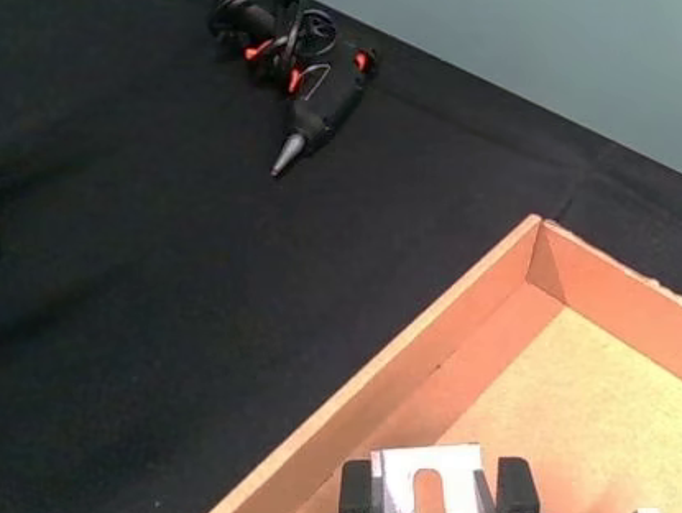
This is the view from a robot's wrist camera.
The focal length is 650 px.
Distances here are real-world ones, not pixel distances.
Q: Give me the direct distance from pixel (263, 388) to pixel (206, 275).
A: 6.9 cm.
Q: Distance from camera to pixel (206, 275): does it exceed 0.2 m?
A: Yes.
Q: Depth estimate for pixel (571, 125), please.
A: 38.0 cm.
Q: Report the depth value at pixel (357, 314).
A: 29.7 cm.
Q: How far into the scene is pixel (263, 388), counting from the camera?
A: 27.3 cm.
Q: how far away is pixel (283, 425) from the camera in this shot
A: 26.2 cm.
